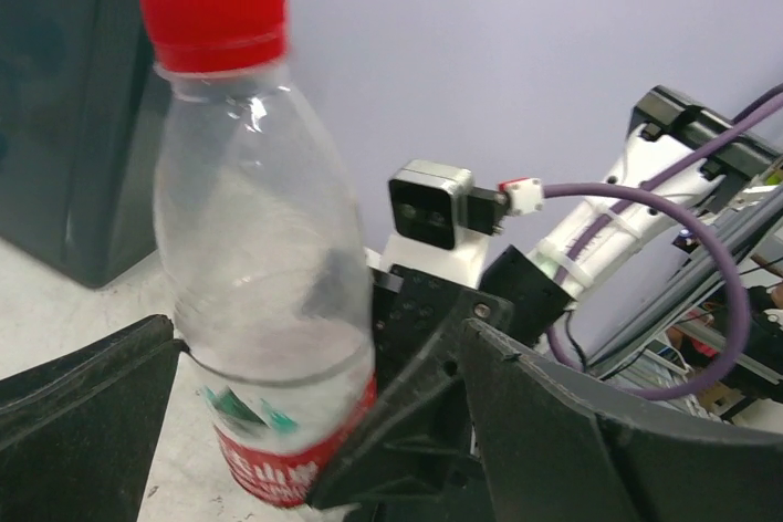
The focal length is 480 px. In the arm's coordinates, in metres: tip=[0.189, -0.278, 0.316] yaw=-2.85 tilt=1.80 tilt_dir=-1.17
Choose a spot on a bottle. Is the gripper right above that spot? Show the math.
Bottle: pixel (238, 323)
Where the gripper would land: (304, 343)
Error right in the picture: about -0.023 m
Error up in the picture: about -0.009 m (measured parallel to the ground, though from here the point appears above the landing spot)
Picture right, in the arm's axes = (cos(yaw), sin(yaw)) = (cos(-2.85), sin(-2.85)) = (-0.958, -0.287)
Picture up, in the arm's axes = (-sin(yaw), cos(yaw)) = (0.287, -0.958)
Move = error right * picture right + error up * picture up = -0.023 * (-0.958, -0.287) + (-0.009) * (0.287, -0.958) = (0.019, 0.015) m
Goal = tip + move = (0.189, -0.278) + (0.019, 0.015) = (0.208, -0.263) m
Distance to move = sqrt(0.019^2 + 0.015^2) = 0.024 m
Lined up (within 0.02 m)? 0.024 >= 0.02, so no
